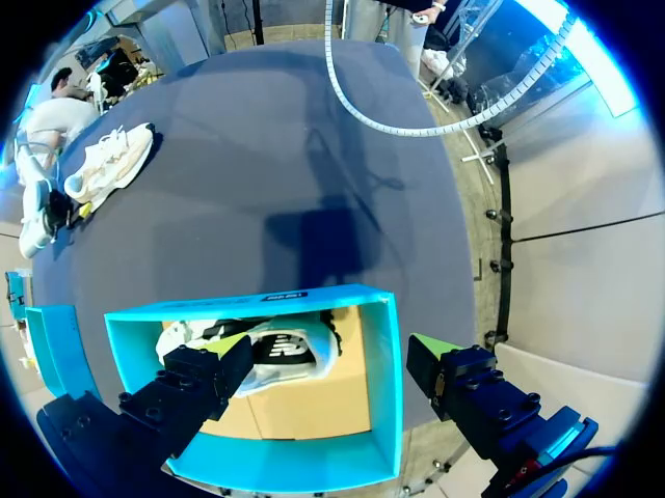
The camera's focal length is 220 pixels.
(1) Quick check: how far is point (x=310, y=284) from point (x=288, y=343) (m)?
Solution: Point (x=310, y=284) and point (x=288, y=343) sit about 0.098 m from each other.
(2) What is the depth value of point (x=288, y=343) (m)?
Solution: Point (x=288, y=343) sits 0.277 m from the camera.
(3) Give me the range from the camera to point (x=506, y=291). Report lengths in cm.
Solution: The range from the camera to point (x=506, y=291) is 116.5 cm.
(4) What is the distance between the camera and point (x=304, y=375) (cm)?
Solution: In camera coordinates, point (x=304, y=375) has a depth of 24.0 cm.
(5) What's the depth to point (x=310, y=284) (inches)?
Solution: Along the camera's viewing axis, point (x=310, y=284) is 13.2 in out.
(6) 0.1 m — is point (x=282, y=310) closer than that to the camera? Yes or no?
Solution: No.
